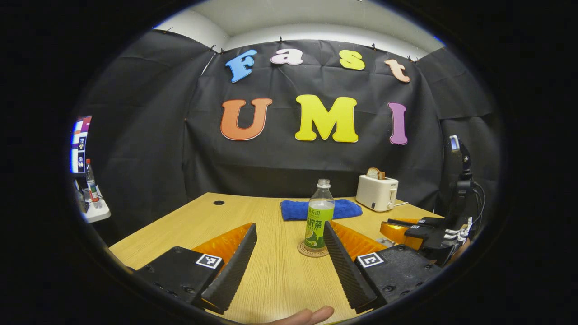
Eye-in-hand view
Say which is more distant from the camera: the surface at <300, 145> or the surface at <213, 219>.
The surface at <300, 145>

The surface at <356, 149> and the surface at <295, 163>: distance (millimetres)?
313mm

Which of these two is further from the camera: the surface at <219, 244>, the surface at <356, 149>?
The surface at <356, 149>

